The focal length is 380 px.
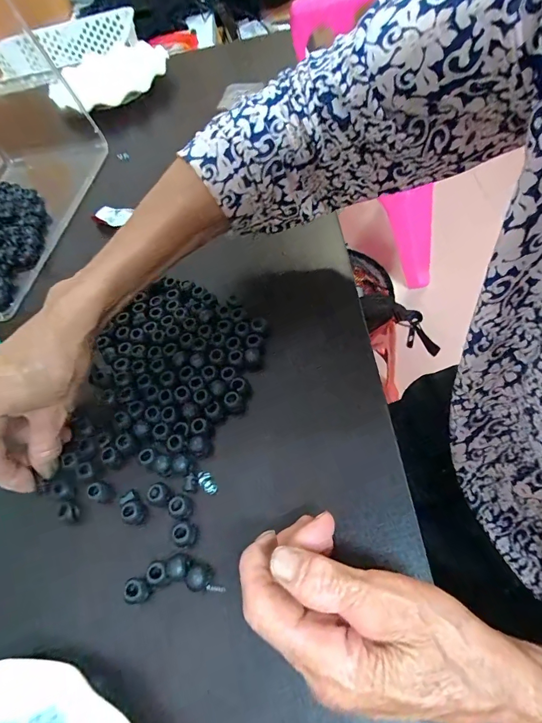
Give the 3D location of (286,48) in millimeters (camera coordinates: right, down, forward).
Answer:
(30, -585, 714)

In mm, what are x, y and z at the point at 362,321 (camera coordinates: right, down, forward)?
(75, -33, 314)

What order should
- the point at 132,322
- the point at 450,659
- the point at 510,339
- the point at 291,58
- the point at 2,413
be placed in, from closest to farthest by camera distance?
the point at 450,659, the point at 2,413, the point at 510,339, the point at 132,322, the point at 291,58

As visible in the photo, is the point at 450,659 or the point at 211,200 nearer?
the point at 450,659

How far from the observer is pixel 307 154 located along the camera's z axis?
0.284 meters

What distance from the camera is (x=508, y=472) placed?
0.333 meters

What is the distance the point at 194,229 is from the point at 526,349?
0.864 feet

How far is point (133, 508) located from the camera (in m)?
0.263

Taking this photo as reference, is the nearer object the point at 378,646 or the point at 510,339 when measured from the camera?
the point at 378,646

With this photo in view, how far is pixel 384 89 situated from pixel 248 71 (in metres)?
0.586

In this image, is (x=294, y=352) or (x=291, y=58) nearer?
(x=294, y=352)

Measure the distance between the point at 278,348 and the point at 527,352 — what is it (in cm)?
19.0

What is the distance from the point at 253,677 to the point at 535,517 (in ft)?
0.839

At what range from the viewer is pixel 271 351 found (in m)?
0.319

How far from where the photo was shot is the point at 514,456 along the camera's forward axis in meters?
0.329

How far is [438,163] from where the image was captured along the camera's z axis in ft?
0.887

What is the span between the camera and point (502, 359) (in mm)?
298

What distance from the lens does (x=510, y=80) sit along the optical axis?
19.7 cm

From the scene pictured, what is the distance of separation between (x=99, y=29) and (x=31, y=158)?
0.537 m

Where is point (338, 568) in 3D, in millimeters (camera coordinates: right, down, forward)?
(31, 96, 177)

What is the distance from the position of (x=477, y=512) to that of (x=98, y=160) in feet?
2.008

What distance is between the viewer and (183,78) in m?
0.586

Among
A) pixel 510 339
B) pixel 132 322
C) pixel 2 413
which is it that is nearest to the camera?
pixel 2 413
